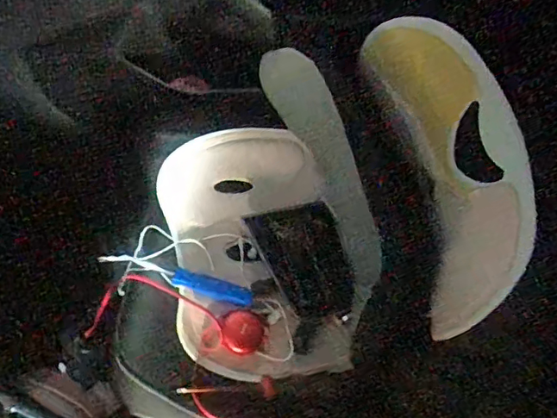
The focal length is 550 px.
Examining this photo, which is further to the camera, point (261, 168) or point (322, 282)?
point (261, 168)

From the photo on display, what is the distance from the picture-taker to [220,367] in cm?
62.5

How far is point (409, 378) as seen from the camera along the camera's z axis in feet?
1.883

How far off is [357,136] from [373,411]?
12.53 inches

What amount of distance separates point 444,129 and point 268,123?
0.314 m

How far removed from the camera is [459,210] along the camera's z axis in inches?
22.04

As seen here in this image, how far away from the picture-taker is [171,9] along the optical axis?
2.663 feet

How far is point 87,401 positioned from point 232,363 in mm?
243

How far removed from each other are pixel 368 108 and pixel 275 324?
28.4 cm

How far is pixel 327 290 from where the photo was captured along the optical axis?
65.0 cm

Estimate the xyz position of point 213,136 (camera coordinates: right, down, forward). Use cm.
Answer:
(-8.7, -9.6, 73.2)

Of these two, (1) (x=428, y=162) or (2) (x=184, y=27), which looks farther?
(2) (x=184, y=27)

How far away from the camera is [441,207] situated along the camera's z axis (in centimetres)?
58.3

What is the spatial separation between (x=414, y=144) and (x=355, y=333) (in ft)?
0.723

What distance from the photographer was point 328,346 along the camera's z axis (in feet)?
2.093

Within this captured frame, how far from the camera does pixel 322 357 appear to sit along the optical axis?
2.100ft

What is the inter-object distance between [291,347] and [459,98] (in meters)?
0.339

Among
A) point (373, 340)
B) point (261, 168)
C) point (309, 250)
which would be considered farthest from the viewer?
point (261, 168)

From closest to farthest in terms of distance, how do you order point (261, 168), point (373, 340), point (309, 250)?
point (373, 340) → point (309, 250) → point (261, 168)

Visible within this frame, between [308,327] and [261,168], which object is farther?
[261,168]

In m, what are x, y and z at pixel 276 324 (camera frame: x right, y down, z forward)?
(-0.003, 0.143, 0.678)

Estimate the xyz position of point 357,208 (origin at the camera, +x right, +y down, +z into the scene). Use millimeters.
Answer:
(88, -1, 621)

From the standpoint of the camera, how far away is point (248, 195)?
74.5cm
